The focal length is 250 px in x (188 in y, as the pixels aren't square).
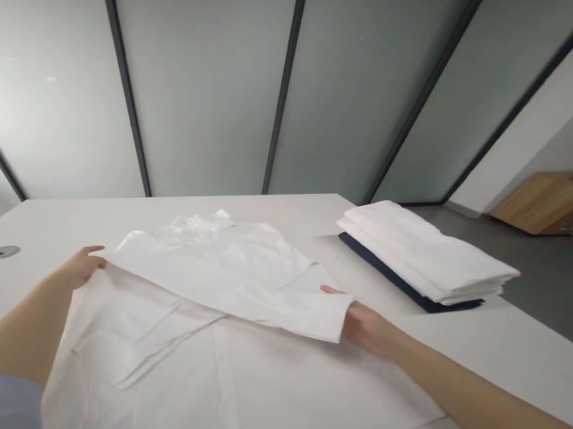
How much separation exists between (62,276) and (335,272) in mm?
530

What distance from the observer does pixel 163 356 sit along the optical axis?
31.1 cm

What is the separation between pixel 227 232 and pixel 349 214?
314 millimetres

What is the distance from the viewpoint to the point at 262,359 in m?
0.349

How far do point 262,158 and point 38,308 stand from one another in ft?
6.693

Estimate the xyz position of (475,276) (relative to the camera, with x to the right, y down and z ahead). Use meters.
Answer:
(0.296, 0.139, 0.503)

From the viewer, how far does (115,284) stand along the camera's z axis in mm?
412

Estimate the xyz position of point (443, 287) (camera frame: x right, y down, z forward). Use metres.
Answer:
(0.261, 0.172, 0.515)

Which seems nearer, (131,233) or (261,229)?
(131,233)

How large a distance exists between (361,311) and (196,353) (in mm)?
253

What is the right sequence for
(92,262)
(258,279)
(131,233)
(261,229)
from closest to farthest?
(92,262) < (258,279) < (131,233) < (261,229)

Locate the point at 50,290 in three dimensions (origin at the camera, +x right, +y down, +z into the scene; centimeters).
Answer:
(-33.4, 14.2, 27.6)

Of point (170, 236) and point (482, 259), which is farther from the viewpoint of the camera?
point (170, 236)

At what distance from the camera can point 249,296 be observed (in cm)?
43.3

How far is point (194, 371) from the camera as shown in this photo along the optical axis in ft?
0.999

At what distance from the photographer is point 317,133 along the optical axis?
2.115 m

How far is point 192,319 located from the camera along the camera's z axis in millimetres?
384

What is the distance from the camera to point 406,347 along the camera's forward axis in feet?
1.174

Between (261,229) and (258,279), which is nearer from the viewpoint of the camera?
(258,279)

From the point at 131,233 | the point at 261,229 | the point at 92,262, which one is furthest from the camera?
the point at 261,229

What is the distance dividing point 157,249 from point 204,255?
0.118 m

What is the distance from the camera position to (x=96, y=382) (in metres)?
0.255

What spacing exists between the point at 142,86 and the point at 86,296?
1774 millimetres
